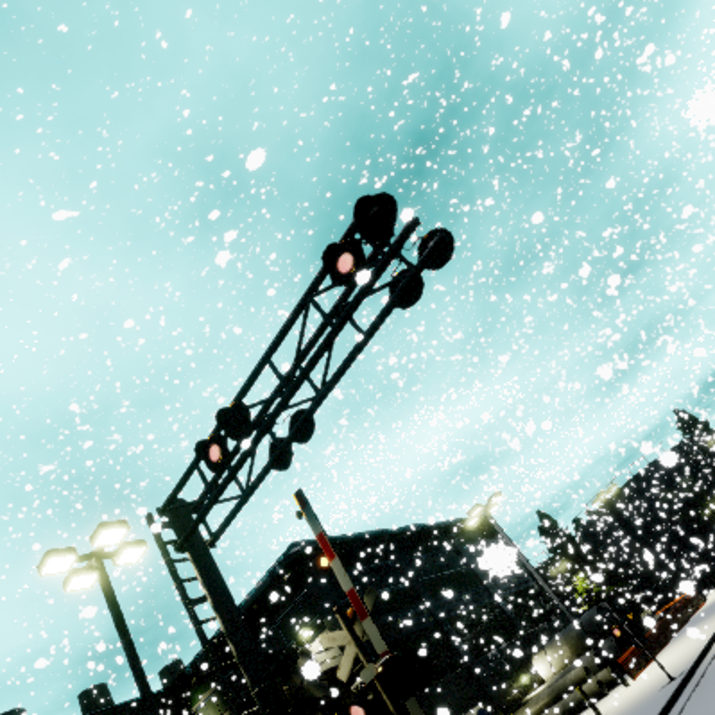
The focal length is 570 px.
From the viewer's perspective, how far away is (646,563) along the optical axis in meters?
58.7

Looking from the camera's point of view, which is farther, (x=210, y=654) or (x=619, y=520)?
(x=619, y=520)

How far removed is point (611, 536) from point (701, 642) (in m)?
44.1

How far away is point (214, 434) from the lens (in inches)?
401

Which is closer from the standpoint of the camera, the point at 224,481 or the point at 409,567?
the point at 224,481

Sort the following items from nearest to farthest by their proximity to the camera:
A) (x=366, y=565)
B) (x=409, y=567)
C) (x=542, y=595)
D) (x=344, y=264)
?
(x=344, y=264)
(x=366, y=565)
(x=409, y=567)
(x=542, y=595)

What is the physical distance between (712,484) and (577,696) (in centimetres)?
3912

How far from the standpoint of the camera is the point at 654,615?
40.2 meters

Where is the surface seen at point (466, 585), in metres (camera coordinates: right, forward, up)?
(7.74, 39.59, -16.44)

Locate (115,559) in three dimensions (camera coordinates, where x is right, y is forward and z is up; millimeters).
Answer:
(-6056, 13627, -5096)

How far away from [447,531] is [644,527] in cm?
2966

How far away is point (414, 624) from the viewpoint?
32.7 meters

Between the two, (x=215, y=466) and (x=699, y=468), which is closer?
(x=215, y=466)

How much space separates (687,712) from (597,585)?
5355cm

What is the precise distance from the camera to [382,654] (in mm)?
9776

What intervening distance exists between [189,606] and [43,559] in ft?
13.5

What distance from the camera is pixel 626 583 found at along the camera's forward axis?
2424 inches

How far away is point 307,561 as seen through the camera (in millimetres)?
30196

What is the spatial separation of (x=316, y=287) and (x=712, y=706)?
12820 millimetres

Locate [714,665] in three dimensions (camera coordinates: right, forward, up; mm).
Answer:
(10821, 16786, -9448)

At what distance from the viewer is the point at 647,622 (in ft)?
27.5

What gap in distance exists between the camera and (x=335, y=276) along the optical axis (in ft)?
29.1

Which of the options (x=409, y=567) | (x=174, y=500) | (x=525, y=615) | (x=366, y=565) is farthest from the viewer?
(x=525, y=615)
